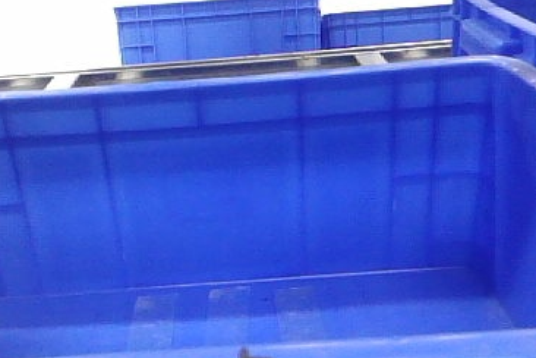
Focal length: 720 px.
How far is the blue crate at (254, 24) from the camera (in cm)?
150.8
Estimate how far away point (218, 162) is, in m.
0.51
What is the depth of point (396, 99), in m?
0.49
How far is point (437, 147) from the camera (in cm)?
51.1
